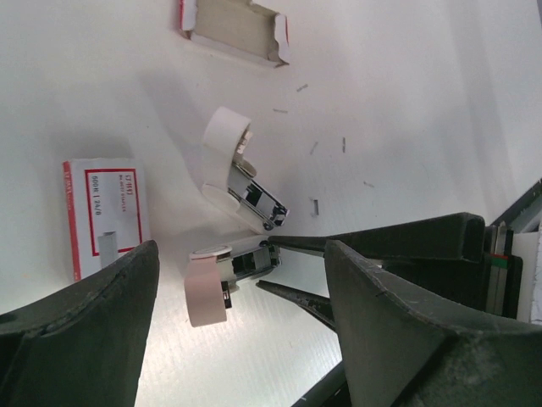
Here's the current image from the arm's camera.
Input: distance from camera to the spot at 279,78?
Output: About 26.8 centimetres
Input: Find the difference in distance from the camera, the spot at 430,140 versus the spot at 1,75.
Output: About 21.7 centimetres
Input: From this vantage point, how far off is the spot at 309,172?
Output: About 28.1 centimetres
Input: How far away from the viewer does the spot at 251,183 sit?
Output: About 22.7 centimetres
Input: Range to the spot at 413,48?
Output: About 37.3 centimetres
Input: Depth of the spot at 467,318 from the viewer?
Output: About 7.3 centimetres
Input: The spot at 279,78 to the spot at 251,183, how far?
Output: About 9.1 centimetres
